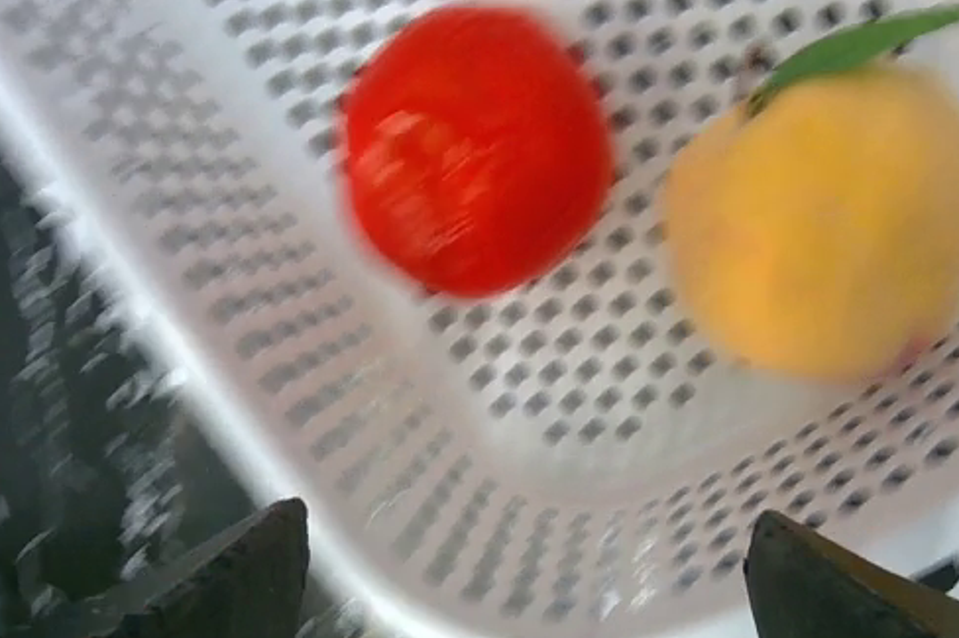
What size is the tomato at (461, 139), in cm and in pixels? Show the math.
Real size ≈ 6.9 cm
Endpoints: (377, 55), (571, 250)
Size in pixels = √((571 - 377)² + (250 - 55)²) = 275 px
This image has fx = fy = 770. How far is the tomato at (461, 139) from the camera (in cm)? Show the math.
Depth = focal length · real size / size in pixels = 770 · 6.9 / 275 = 19.3 cm
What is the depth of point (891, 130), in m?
0.164
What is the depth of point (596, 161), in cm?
20.2
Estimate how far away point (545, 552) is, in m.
0.232
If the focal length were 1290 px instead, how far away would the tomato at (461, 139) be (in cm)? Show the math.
Depth = focal length · real size / size in pixels = 1290 · 6.9 / 275 = 32.4 cm
